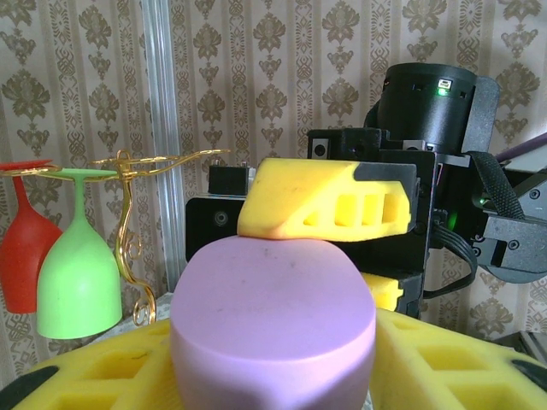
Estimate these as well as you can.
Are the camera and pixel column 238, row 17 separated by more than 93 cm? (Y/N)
N
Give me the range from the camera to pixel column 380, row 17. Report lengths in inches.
23.1
